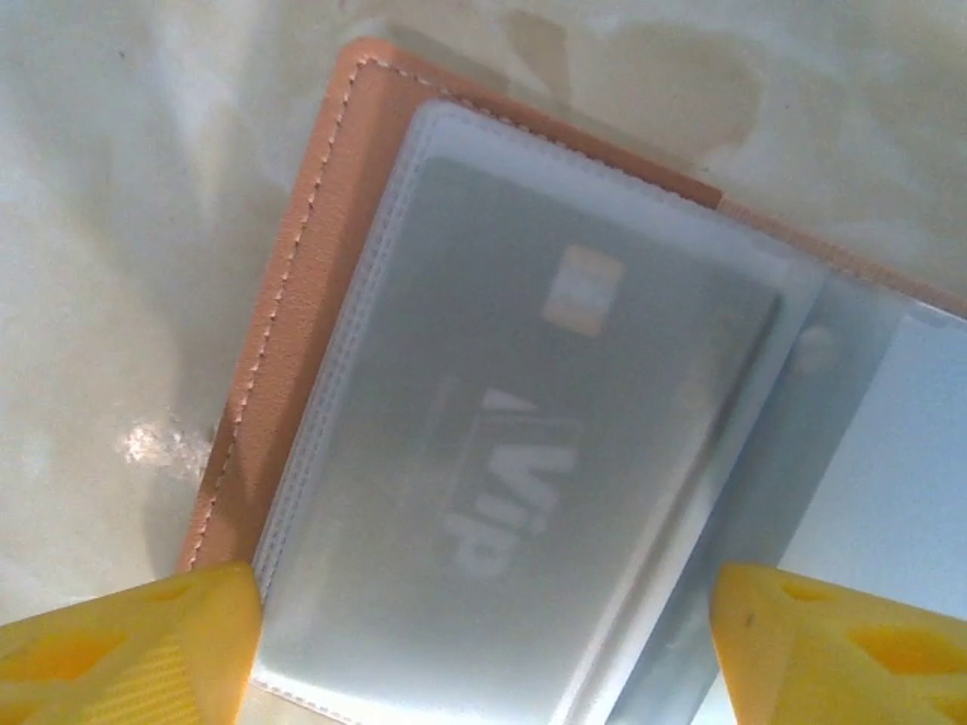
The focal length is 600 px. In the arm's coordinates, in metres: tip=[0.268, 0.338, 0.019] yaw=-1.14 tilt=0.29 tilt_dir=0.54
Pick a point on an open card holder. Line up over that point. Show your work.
Open card holder: pixel (307, 295)
Where the gripper would land: (487, 592)
Error right in the picture ≈ -0.028 m
Error up in the picture ≈ 0.047 m
Picture right, in the arm's axes = (cos(yaw), sin(yaw)) = (cos(-1.14), sin(-1.14)) = (0.418, -0.909)
Picture up, in the arm's axes = (-sin(yaw), cos(yaw)) = (0.909, 0.418)
Move = error right × picture right + error up × picture up = -0.028 × (0.418, -0.909) + 0.047 × (0.909, 0.418) = (0.031, 0.045) m
New position = tip + move = (0.268, 0.338) + (0.031, 0.045) = (0.299, 0.383) m
Distance to move = √(0.031² + 0.045²) = 0.055 m
Lined up already (within 0.02 m)? 0.055 ≥ 0.02, so no
